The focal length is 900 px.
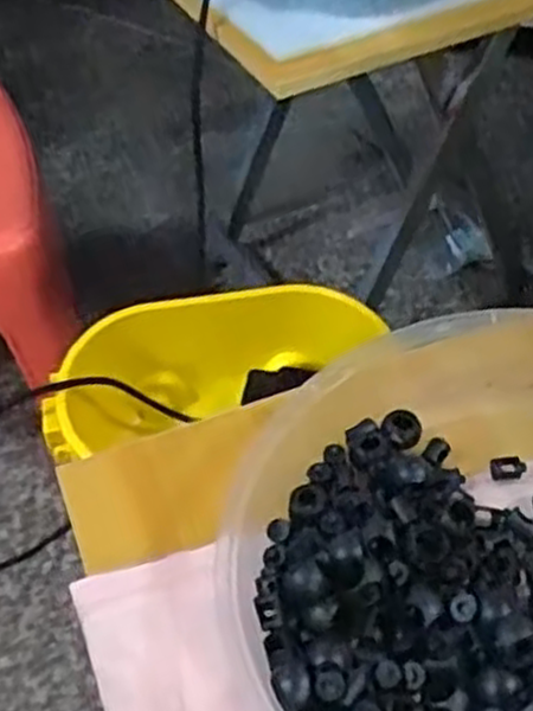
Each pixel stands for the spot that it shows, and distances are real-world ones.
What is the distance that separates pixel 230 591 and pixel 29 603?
25.67 inches

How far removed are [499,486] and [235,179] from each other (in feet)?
3.218

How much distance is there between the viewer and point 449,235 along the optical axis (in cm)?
129.4

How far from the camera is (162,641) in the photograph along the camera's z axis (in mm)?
330

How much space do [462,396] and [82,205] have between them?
1092 millimetres

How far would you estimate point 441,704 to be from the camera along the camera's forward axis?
294 millimetres

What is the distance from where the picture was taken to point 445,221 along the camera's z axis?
4.239 feet

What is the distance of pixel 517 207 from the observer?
1298mm

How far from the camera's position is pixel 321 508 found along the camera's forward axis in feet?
1.169

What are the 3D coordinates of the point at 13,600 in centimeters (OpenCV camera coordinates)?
(-25.6, 25.0, 93.3)

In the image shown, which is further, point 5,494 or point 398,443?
point 5,494

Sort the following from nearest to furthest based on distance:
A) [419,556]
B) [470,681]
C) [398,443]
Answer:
[470,681] < [419,556] < [398,443]

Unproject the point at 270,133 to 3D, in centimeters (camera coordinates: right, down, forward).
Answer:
(0.8, -29.8, 122.2)

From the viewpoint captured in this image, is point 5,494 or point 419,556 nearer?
point 419,556

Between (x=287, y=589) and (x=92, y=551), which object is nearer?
(x=287, y=589)

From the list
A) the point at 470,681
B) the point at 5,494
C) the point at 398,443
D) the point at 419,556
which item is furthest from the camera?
the point at 5,494

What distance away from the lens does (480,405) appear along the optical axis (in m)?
0.402

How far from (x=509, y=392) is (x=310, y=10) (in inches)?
14.53

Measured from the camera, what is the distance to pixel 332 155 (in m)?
1.284

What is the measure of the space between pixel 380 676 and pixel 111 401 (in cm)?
37.1

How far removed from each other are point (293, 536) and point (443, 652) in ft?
0.242

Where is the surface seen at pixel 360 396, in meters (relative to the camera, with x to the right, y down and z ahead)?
(0.041, 0.018, 0.386)

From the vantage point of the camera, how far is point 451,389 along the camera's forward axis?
1.323 ft
